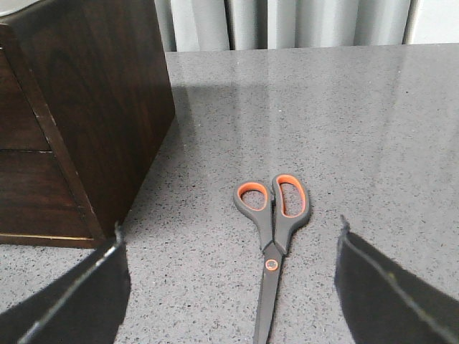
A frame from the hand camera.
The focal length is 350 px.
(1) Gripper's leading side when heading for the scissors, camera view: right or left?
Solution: Right
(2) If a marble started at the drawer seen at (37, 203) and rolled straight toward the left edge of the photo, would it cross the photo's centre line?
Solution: No
